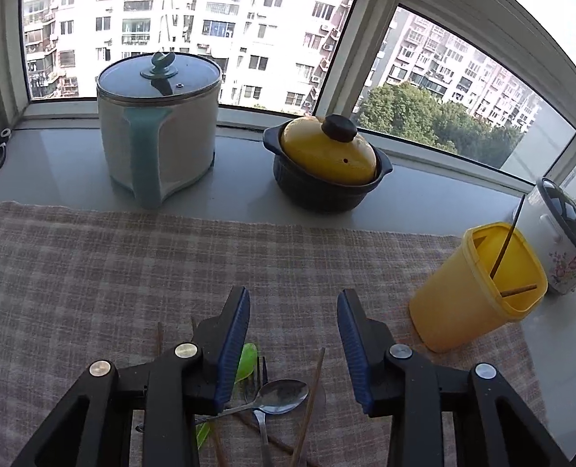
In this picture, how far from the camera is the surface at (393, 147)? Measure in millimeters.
Somewhere near 600 millimeters.
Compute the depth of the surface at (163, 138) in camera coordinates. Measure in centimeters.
The surface at (163, 138) sits about 28.9 centimeters away.
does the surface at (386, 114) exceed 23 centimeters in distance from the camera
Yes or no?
yes
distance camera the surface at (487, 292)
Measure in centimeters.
About 22.9 centimeters from the camera.
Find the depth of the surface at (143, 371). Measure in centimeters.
Close to 7.1 centimeters.
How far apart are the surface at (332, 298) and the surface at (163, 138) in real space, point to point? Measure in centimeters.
About 27.1 centimeters, straight-line.
